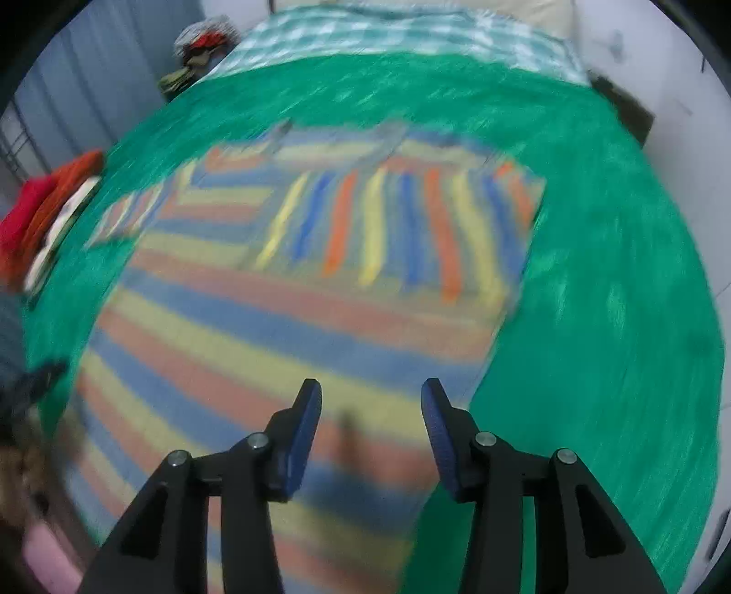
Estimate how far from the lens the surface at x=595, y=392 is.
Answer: 13.0 centimetres.
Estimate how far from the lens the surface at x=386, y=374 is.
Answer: 15.6 centimetres.
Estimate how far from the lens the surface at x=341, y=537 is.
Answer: 12.0 centimetres.
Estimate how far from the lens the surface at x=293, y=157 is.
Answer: 26.4 centimetres.
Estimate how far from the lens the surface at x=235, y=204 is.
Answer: 24.1 centimetres.
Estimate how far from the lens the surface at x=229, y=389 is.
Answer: 16.1 centimetres.
